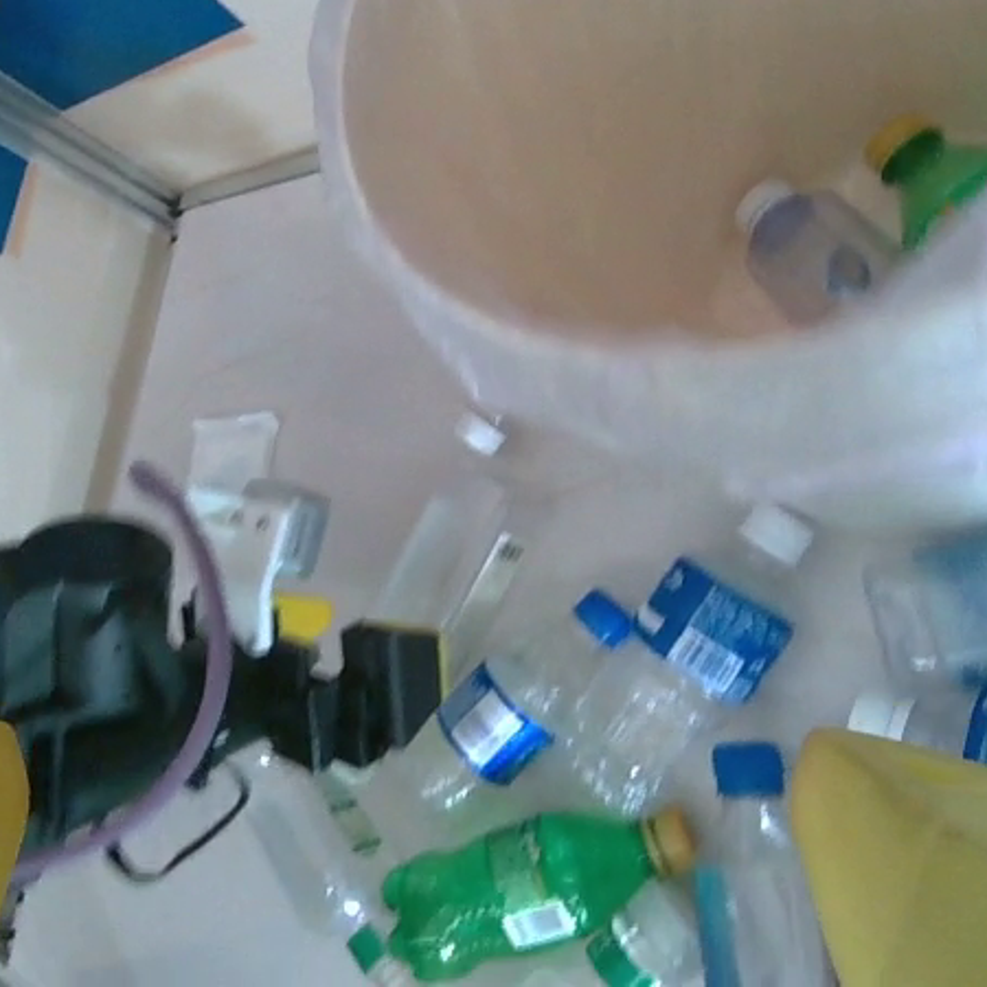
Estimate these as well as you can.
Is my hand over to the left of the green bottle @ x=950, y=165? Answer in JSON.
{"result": true}
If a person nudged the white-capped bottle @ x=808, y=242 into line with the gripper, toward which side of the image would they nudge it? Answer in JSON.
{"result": "left"}
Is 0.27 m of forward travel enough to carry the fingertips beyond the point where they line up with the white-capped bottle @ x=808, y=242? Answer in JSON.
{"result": false}
